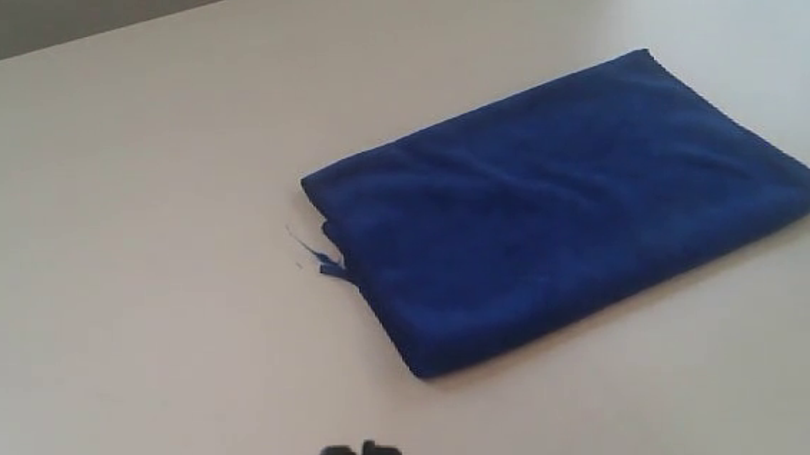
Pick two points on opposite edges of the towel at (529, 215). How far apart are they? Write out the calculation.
Actual size ≈ 29.5 cm
Endpoints: (352, 282), (750, 133)
Apparent size = √((750 − 352)² + (282 − 133)²) = 425 px
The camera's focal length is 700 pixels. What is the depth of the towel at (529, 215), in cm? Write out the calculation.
Depth = focal length × actual size ÷ apparent size = 700 × 29.5 ÷ 425 = 48.6 cm
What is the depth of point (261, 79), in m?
0.59
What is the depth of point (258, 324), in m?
0.43
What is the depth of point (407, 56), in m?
0.59
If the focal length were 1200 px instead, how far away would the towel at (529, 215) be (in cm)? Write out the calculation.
Depth = focal length × actual size ÷ apparent size = 1200 × 29.5 ÷ 425 = 83.3 cm
